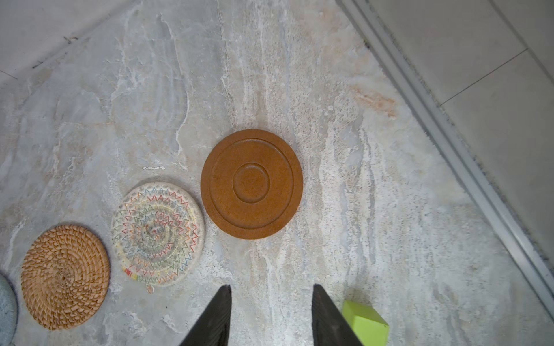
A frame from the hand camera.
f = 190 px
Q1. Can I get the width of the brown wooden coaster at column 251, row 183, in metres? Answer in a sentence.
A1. A grasp on the brown wooden coaster at column 251, row 183 requires a jaw opening of about 0.109 metres.

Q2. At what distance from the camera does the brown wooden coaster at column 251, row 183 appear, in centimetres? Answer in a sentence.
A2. The distance from the camera to the brown wooden coaster at column 251, row 183 is 21.3 centimetres.

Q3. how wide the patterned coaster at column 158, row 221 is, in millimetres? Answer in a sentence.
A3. The span of the patterned coaster at column 158, row 221 from edge to edge is 103 millimetres.

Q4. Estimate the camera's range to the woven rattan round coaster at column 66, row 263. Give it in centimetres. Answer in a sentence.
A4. The camera sees the woven rattan round coaster at column 66, row 263 at a depth of 22.0 centimetres.

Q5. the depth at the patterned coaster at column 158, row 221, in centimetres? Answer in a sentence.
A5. The camera sees the patterned coaster at column 158, row 221 at a depth of 21.5 centimetres.

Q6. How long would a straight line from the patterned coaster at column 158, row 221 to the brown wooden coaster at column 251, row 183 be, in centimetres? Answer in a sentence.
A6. distance from the patterned coaster at column 158, row 221 to the brown wooden coaster at column 251, row 183 is roughly 10.9 centimetres

